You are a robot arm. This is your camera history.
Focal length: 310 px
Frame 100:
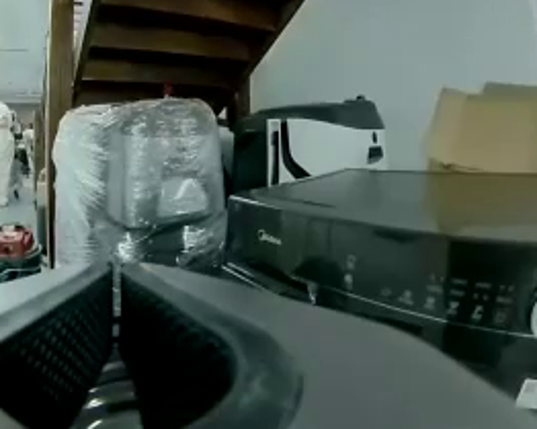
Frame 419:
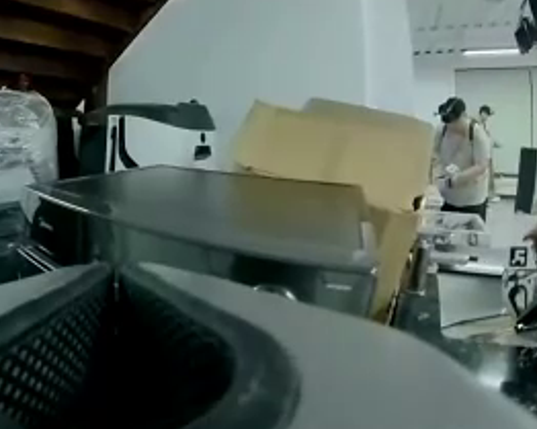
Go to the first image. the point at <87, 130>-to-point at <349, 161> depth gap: 452 mm.
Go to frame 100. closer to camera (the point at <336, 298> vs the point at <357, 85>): The point at <336, 298>.
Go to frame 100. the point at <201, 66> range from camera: 1907 mm.
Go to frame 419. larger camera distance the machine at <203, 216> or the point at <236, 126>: The point at <236, 126>.
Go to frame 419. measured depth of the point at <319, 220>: 515 mm.
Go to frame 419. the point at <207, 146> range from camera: 1459 mm.
